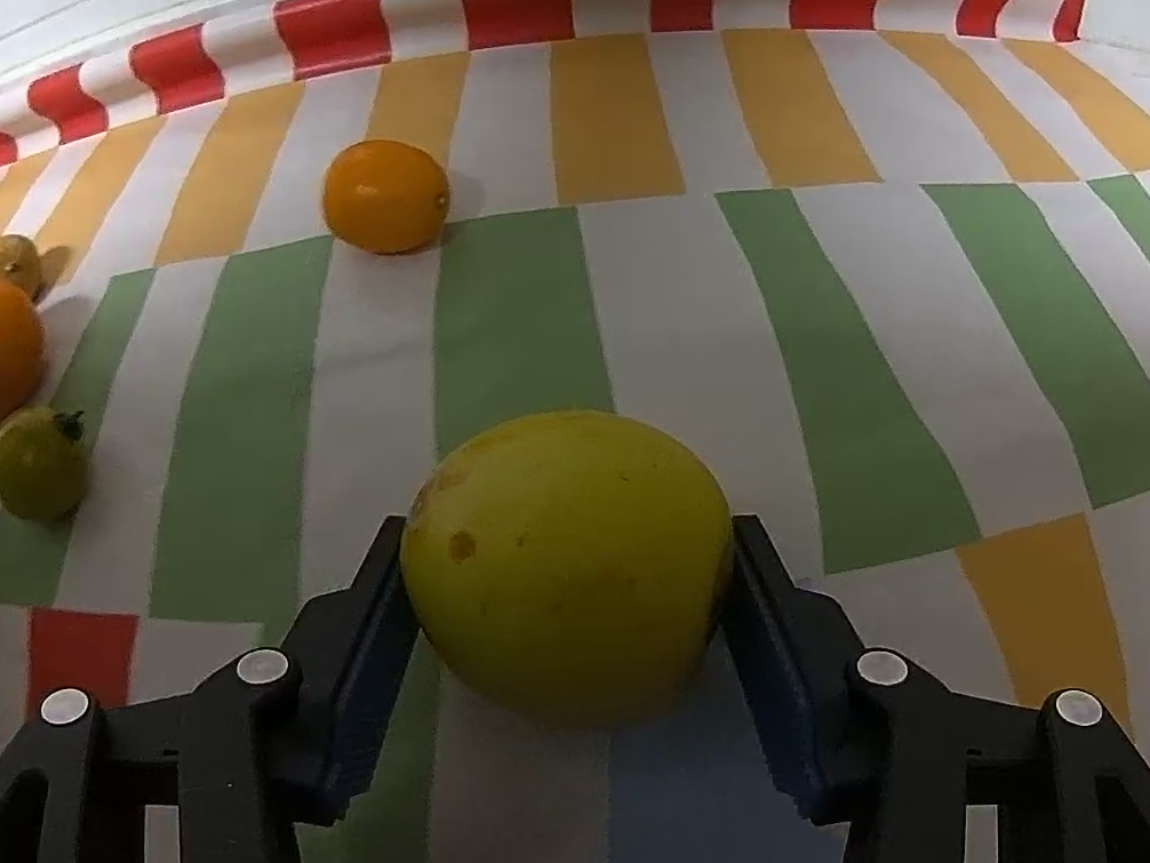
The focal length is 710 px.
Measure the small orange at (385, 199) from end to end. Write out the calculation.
Actual span: about 3.2 cm
Opposite edges: (385, 140), (385, 255)
Apparent span = 255 - 140 = 115 px
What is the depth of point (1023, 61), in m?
0.255
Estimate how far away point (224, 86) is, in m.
0.269
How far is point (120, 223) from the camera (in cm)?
22.1
